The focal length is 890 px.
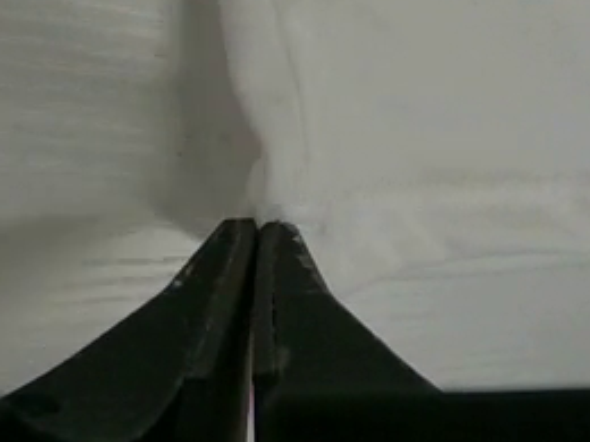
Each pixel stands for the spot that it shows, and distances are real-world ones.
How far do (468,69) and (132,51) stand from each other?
0.242 ft

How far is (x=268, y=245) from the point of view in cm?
13.1

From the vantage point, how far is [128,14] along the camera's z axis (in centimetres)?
15.2

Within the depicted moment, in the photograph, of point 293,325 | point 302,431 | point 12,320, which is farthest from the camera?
point 12,320

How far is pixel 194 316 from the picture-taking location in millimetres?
101

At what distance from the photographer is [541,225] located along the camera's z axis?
0.213 meters

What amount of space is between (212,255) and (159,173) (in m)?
0.044

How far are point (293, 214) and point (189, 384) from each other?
10.2 cm

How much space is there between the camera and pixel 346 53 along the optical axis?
0.173m

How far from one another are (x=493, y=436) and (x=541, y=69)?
0.175 metres

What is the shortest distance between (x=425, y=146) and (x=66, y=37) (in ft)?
0.263

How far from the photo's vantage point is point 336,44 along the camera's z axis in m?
0.172

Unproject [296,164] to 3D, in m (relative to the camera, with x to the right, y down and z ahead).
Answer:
(0.000, -0.012, 0.177)

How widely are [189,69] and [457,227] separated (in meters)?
0.076

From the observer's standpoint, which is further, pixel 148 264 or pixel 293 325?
pixel 148 264

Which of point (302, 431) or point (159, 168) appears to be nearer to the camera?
point (302, 431)

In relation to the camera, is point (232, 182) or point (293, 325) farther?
point (232, 182)

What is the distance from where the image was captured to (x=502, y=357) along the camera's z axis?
22.3 cm

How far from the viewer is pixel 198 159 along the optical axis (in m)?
0.168

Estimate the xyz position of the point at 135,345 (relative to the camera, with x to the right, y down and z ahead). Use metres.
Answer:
(-0.016, 0.013, 0.092)

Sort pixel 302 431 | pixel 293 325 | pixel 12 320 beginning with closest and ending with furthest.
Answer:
pixel 302 431
pixel 293 325
pixel 12 320

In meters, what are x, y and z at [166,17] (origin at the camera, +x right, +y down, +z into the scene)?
(-0.023, -0.036, 0.155)

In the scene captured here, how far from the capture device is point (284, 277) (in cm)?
11.5
